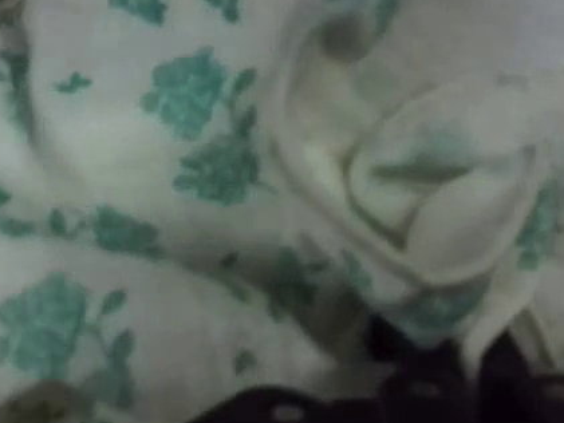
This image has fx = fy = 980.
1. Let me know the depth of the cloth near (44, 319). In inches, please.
Its depth is about 6.6 in.
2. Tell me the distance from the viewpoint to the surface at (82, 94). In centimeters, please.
It's roughly 16.5 cm from the lens.
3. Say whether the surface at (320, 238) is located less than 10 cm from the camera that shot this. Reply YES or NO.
NO
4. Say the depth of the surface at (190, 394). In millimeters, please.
Depth: 166 mm.
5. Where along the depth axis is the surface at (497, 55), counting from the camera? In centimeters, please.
I'd estimate 16.4 cm.
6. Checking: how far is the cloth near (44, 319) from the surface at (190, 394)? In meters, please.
Looks like 0.028 m.
